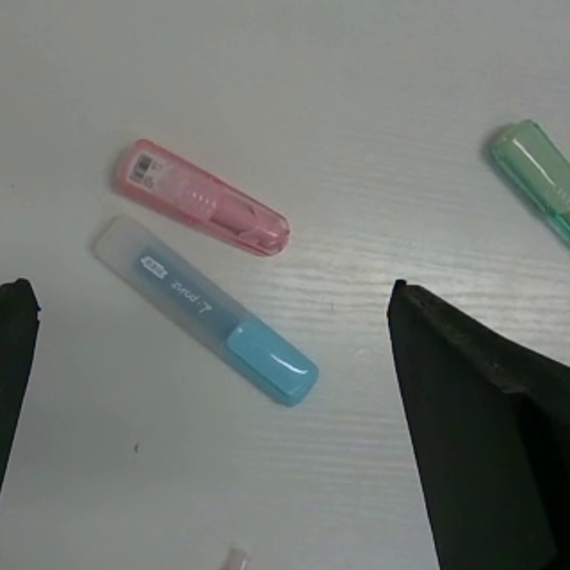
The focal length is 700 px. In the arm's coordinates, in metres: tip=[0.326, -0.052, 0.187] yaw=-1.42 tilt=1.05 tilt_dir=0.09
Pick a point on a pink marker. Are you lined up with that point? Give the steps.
Pink marker: at (154, 175)
Spot straight below the gripper: (184, 321)
Gap right in the image ≈ -0.015 m
Gap up in the image ≈ 0.066 m
Image right, in the arm's axes = (cos(yaw), sin(yaw)) = (cos(-1.42), sin(-1.42)) = (0.150, -0.989)
Image up, in the arm's axes = (-sin(yaw), cos(yaw)) = (0.989, 0.150)
Move = gap right · image right + gap up · image up = -0.015 · (0.150, -0.989) + 0.066 · (0.989, 0.150) = (0.063, 0.025) m
New position = tip + move = (0.326, -0.052) + (0.063, 0.025) = (0.389, -0.027) m
Distance to move = √(0.063² + 0.025²) = 0.068 m
Lined up (within 0.02 m)? 0.068 ≥ 0.02, so no
